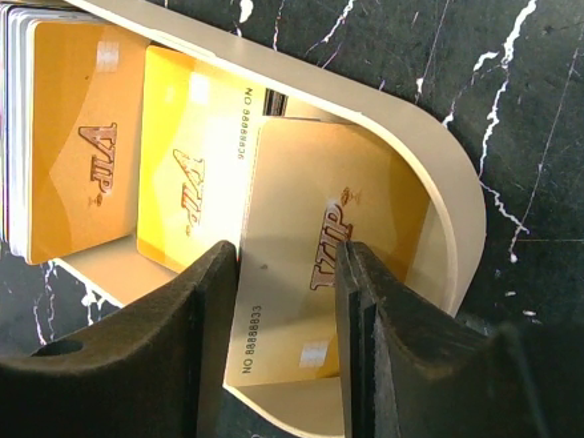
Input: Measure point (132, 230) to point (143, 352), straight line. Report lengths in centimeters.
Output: 15.5 cm.
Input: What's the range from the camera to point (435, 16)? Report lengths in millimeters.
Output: 147 mm.
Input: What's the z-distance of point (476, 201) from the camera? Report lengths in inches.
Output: 5.7 in.
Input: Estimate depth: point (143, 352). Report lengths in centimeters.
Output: 7.0 cm.
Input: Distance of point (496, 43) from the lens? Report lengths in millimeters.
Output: 140 mm.
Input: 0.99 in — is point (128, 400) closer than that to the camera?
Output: No.
